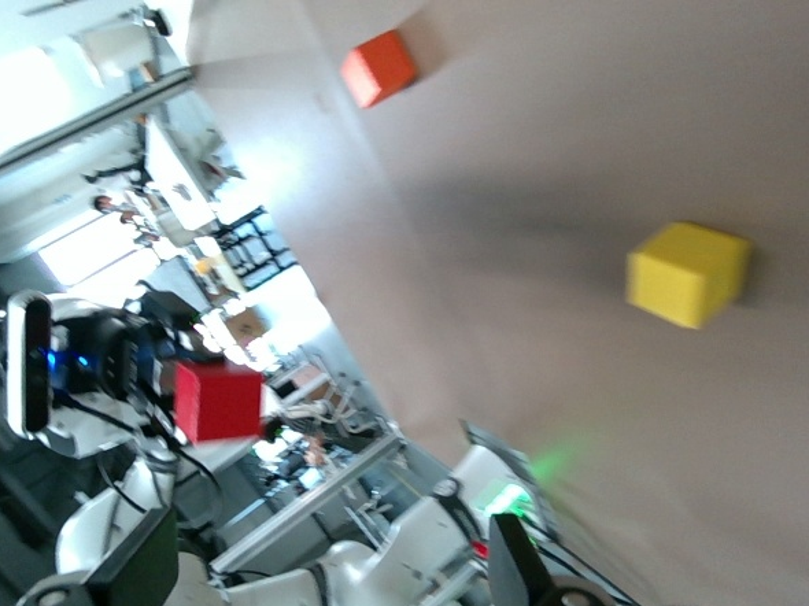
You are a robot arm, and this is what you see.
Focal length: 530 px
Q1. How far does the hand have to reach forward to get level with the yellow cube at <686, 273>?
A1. The yellow cube at <686, 273>: 18.7 centimeters.

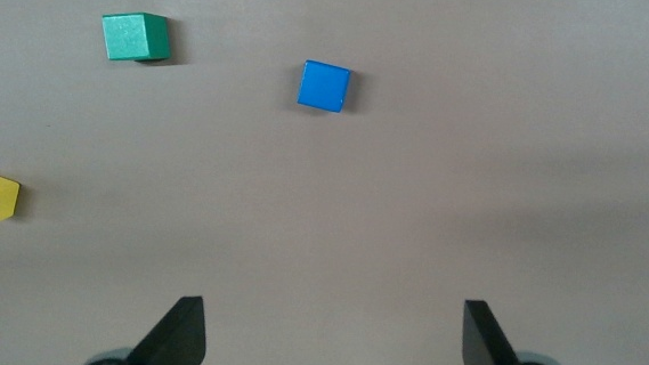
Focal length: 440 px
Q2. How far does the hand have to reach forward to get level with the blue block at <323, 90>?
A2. The blue block at <323, 90>: 31.5 centimeters.

